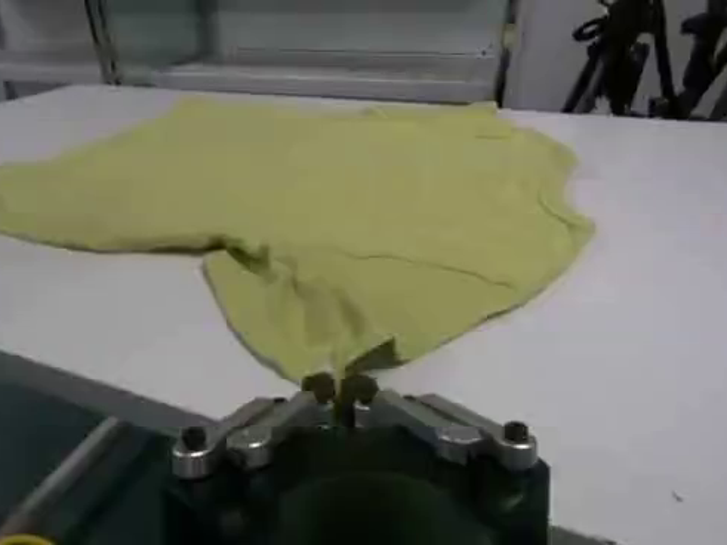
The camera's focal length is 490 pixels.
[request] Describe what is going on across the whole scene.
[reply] A yellow-green shirt is spread out on a white surface, with one edge bunched up at the tips of a gripper in the foreground. Behind it there is a pale structure with a ledge, and some dark equipment stands at the upper right.
[request] Quick one: depth of the surface at (286, 111)? No need to be exact. Spell it out.
[reply] sixty-seven centimetres
[request] how far away is the surface at (527, 102) from the shirt seen at (336, 208)
No need to be exact. Spell it out.
[reply] one hundred twenty-seven centimetres
[request] Where along the depth axis is the shirt seen at (336, 208), counting from the camera? No need to be exact. Spell it out.
[reply] thirty-nine centimetres
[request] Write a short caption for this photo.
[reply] Robot gripper holding a yellow-green shirt
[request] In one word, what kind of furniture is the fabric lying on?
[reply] Table
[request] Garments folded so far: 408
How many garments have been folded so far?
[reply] 408 garments
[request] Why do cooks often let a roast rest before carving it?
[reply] Resting helps the meat hold on to more of its juices when it is cut.
[request] From where the camera is, is the surface at (593, 362) the more distant one compared to the surface at (527, 102)?
[reply] no
